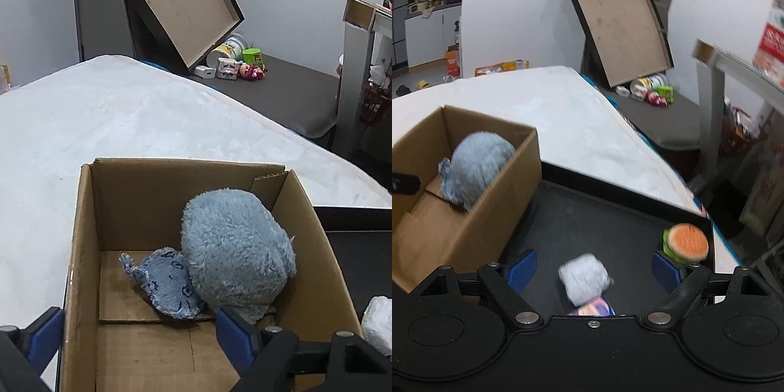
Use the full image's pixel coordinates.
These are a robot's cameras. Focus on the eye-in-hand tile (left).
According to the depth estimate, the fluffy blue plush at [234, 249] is 20 centimetres from the camera.
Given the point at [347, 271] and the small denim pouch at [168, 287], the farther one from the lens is the point at [347, 271].
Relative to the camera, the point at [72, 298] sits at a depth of 14 centimetres.
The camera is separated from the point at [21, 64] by 130 centimetres.
